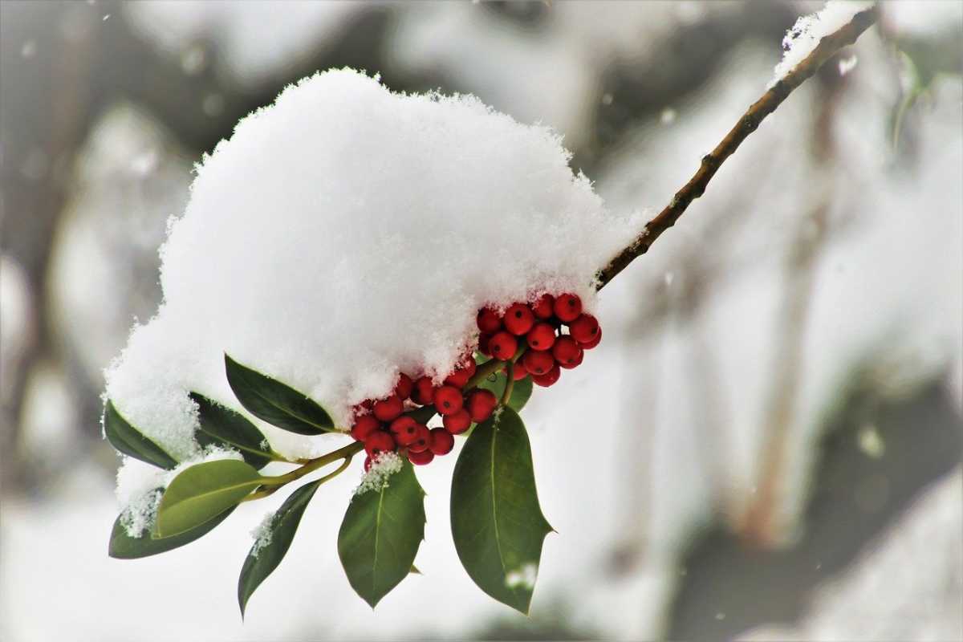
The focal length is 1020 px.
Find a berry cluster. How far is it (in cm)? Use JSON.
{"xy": [477, 404], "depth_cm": 28.3}
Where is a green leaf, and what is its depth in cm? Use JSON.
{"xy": [499, 510], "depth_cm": 28.3}
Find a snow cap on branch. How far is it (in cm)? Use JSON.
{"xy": [353, 250], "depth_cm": 27.9}
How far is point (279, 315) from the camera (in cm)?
28.0
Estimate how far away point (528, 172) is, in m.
0.296
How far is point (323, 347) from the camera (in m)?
0.278
